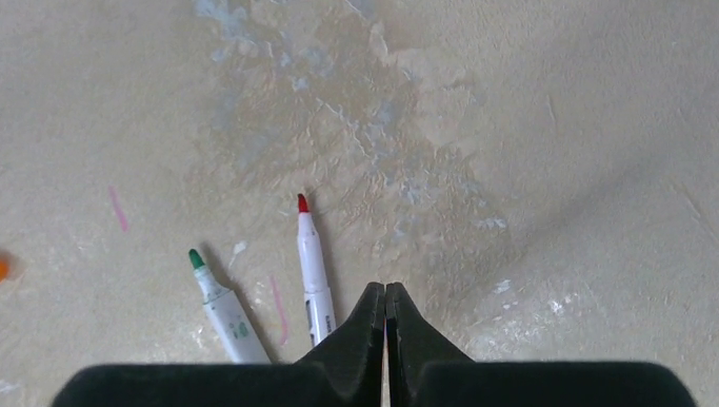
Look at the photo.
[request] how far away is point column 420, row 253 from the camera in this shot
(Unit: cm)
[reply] Approximately 17.1 centimetres.
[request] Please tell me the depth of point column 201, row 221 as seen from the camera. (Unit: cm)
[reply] About 17.7 centimetres.
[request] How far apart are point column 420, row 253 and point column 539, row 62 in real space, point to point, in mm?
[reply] Around 81 millimetres.
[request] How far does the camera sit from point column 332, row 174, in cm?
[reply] Around 17.1 centimetres.
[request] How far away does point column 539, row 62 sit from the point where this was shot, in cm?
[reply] About 16.1 centimetres from the camera.
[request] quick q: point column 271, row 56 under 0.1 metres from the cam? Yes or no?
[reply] no
